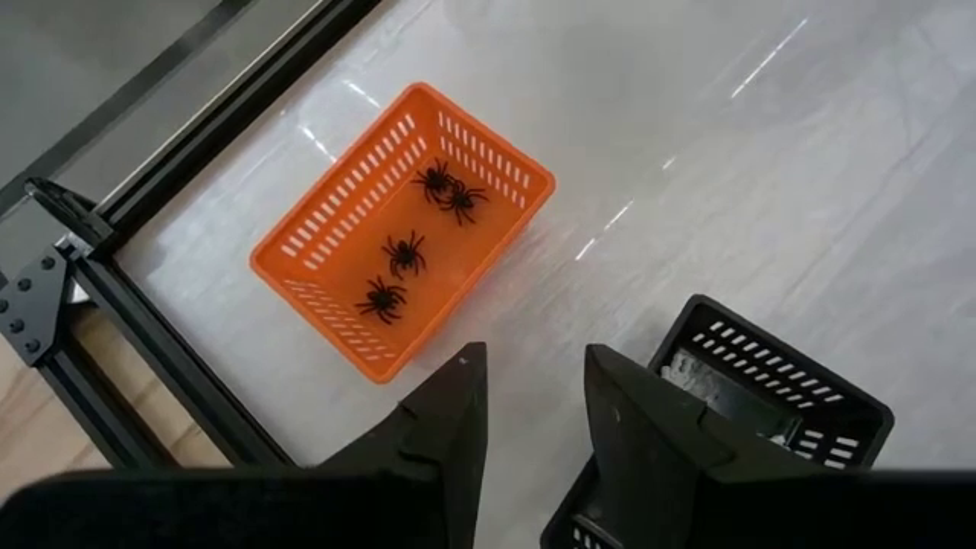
Query: From what you can see on screen, is the orange tray located at (321, 253) up or down from the black basket located at (757, 380)?
Result: Up
Query: In the picture, is the orange tray located at (321, 253) further left or further right than the black basket located at (757, 380)?
Result: Left
Query: i'm wondering: would 100 mm forward take the fingertips past the black basket located at (757, 380)?
Result: No
